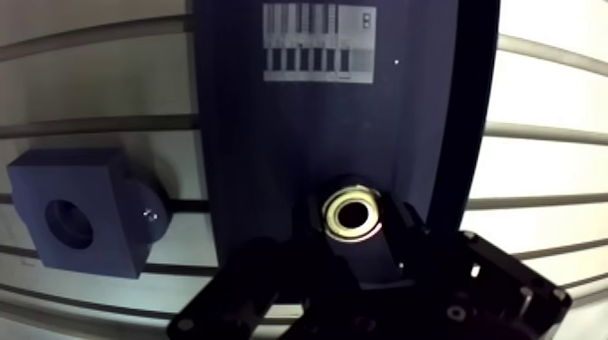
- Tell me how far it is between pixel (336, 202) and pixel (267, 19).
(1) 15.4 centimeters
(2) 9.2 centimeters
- 2
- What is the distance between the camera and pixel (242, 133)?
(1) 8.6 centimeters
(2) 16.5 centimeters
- 2
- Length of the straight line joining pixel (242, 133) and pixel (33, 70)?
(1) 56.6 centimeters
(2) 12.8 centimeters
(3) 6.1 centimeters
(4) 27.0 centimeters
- 2
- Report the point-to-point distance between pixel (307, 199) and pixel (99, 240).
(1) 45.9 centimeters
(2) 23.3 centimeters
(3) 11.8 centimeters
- 3
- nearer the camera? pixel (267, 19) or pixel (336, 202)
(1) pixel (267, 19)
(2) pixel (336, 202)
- 1
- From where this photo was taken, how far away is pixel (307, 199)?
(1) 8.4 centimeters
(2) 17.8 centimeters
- 2
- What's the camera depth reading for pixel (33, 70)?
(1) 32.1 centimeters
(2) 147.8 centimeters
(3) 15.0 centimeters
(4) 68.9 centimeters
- 3
